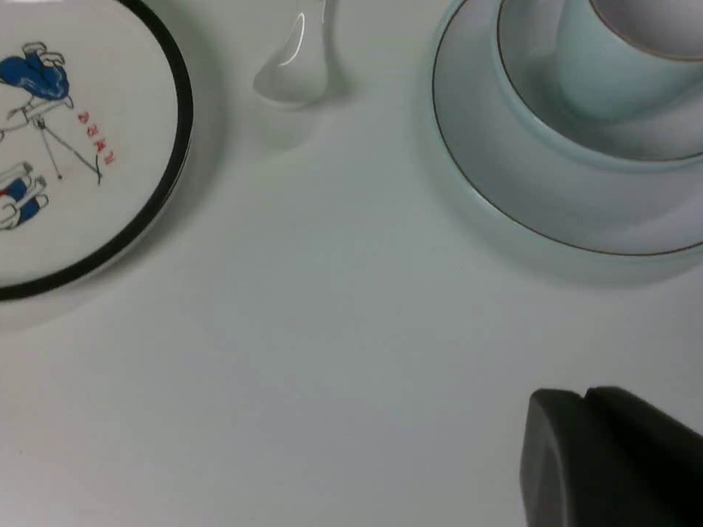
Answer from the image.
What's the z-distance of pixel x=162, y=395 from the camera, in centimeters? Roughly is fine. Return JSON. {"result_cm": 31}
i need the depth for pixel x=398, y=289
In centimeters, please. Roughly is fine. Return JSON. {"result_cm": 33}
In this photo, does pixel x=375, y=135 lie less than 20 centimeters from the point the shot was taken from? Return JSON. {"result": false}
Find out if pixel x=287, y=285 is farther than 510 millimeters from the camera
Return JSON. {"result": false}
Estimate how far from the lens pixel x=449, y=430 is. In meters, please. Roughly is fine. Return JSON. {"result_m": 0.31}
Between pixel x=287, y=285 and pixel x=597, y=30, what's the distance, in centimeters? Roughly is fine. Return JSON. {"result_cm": 18}
